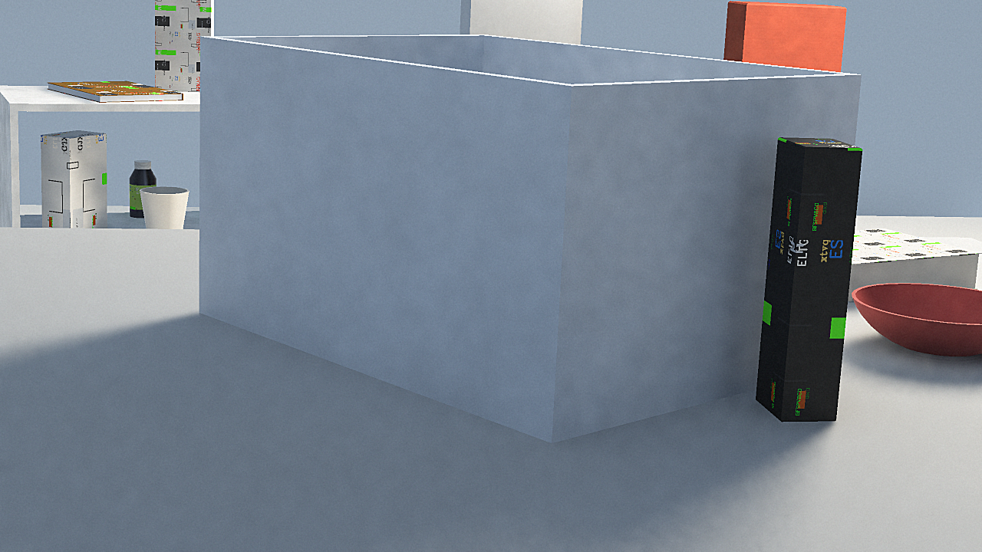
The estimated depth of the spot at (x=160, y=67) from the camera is 2707 millimetres.
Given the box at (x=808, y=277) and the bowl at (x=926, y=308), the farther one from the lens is the bowl.
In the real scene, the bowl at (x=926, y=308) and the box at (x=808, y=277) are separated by 336 millimetres, point to point.
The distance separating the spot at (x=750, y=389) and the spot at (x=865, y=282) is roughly 345 millimetres.
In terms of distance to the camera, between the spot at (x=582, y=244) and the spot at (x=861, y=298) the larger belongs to the spot at (x=861, y=298).
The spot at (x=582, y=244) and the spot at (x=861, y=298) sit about 412 millimetres from each other.
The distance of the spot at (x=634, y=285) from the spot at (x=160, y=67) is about 1909 millimetres.
